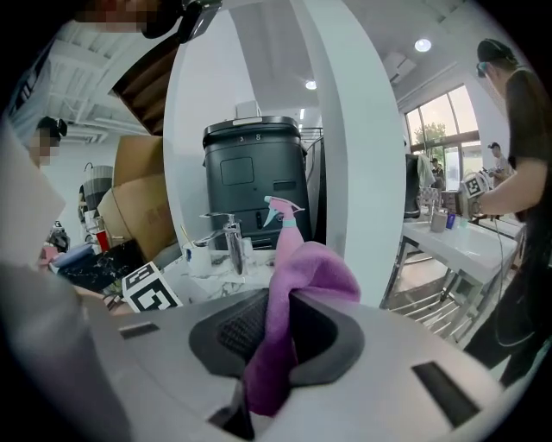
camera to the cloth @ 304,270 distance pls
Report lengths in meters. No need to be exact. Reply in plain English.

The cloth @ 304,270 sits about 0.10 meters away.

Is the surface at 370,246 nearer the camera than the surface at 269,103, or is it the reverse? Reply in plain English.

That's the surface at 370,246.

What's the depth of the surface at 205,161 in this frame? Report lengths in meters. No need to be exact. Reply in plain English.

Depth: 0.61 meters.

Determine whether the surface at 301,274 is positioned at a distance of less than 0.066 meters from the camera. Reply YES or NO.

NO

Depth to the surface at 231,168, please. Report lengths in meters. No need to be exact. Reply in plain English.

About 0.57 meters from the camera.

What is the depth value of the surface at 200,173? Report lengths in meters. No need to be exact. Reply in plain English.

Approximately 0.79 meters.

